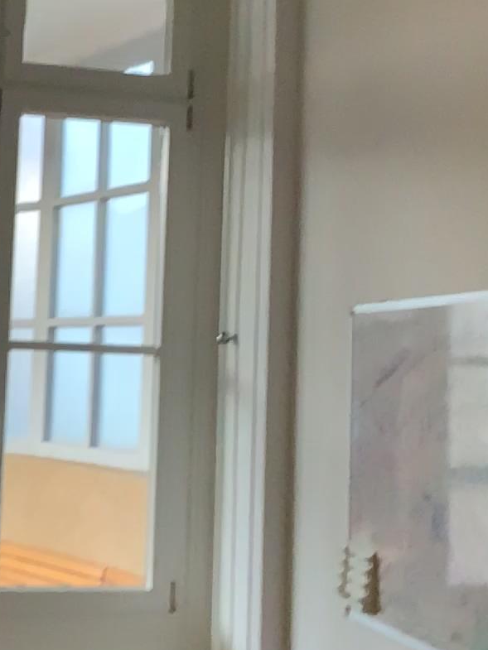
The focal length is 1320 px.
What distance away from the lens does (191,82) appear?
4126 mm

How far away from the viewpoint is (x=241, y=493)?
3.75 metres

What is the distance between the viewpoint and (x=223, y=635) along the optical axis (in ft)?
12.8

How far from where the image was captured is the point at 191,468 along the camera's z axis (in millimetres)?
4115

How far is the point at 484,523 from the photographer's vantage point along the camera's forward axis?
243 centimetres

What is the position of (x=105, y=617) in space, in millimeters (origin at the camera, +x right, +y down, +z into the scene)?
(-423, 883, 4077)

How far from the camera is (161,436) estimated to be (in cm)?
420

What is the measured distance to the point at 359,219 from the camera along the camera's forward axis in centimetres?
305

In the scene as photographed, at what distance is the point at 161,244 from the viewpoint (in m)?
4.22

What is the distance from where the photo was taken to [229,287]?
388 centimetres
